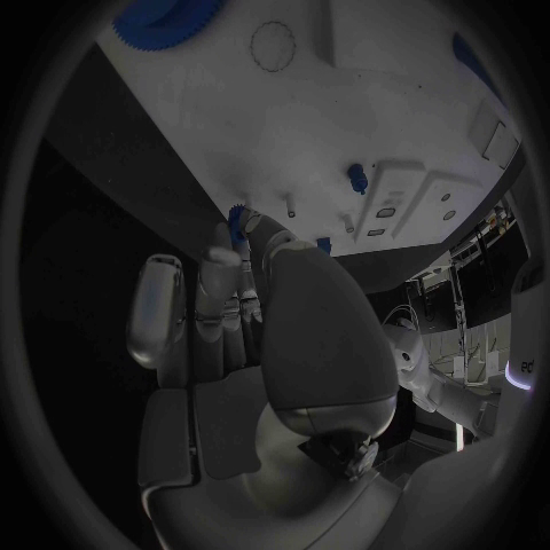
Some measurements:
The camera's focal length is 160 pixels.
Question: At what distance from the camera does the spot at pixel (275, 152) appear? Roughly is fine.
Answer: 0.10 meters

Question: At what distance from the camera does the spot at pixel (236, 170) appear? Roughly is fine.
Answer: 0.12 meters

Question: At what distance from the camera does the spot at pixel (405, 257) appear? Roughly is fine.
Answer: 0.27 meters

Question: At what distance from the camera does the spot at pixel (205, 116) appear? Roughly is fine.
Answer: 0.08 meters

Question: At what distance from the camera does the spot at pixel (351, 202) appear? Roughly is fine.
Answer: 0.15 meters

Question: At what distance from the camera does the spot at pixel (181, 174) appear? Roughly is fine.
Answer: 0.11 meters

